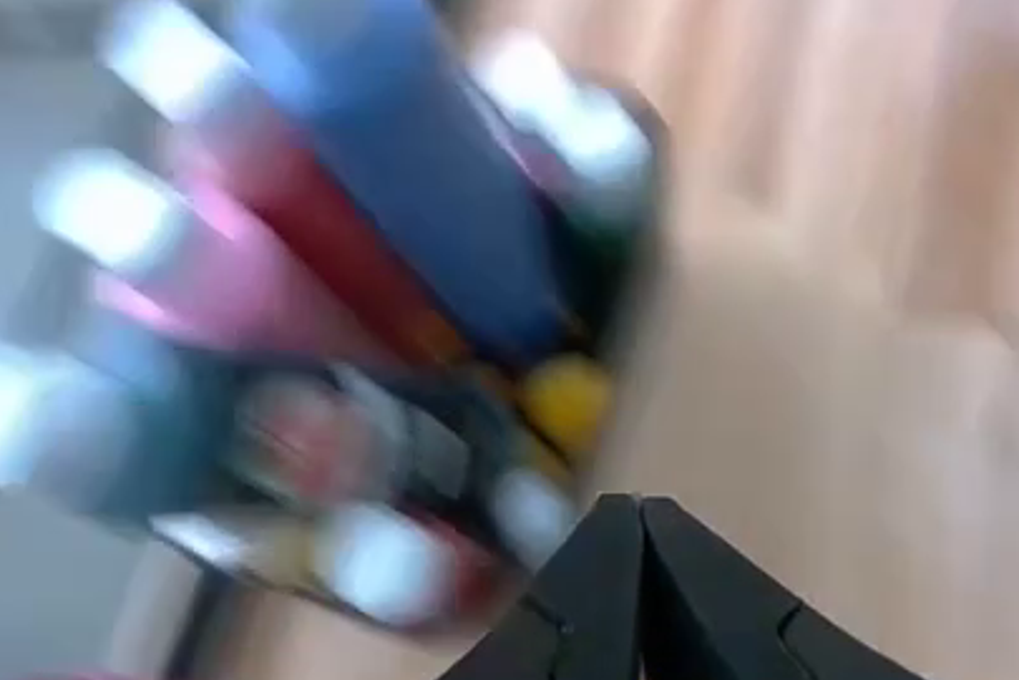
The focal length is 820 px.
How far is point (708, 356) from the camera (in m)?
0.32
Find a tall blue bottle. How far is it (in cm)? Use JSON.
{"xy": [340, 39], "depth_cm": 18.9}
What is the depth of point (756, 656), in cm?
6.5
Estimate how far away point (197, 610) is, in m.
0.34
